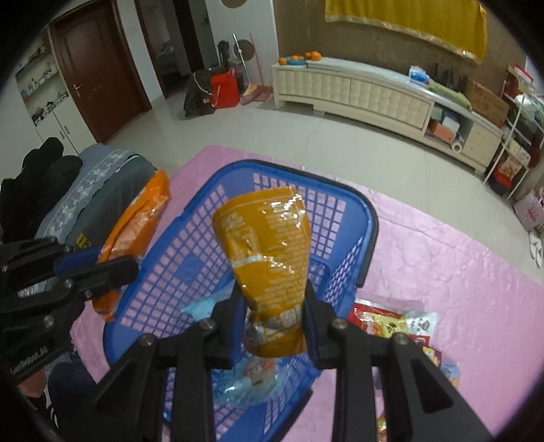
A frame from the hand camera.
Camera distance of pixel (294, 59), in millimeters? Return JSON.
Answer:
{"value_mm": 1090}
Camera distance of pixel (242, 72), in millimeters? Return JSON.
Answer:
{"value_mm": 1477}
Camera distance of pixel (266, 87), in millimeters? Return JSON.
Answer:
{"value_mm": 1619}
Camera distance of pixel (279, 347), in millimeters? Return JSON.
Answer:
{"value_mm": 94}
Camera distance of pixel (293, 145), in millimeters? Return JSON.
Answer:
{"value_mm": 1160}
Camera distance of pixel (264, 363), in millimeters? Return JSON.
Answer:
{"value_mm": 169}
